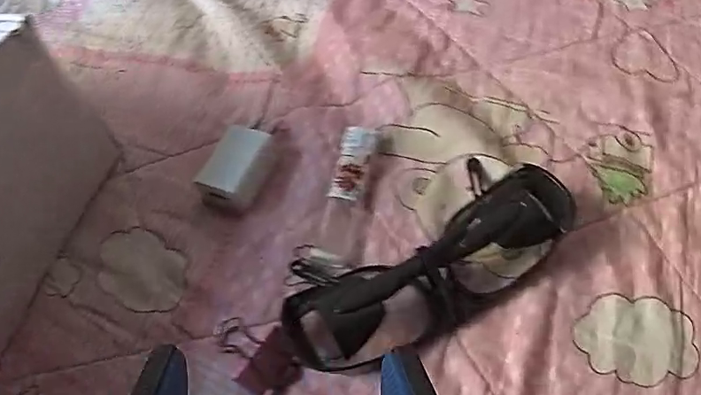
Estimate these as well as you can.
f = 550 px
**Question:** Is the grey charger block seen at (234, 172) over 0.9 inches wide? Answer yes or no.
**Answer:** yes

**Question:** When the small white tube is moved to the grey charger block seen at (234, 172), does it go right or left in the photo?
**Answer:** left

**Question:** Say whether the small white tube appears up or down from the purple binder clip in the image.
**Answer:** up

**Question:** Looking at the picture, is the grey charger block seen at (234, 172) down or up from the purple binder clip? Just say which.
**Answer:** up

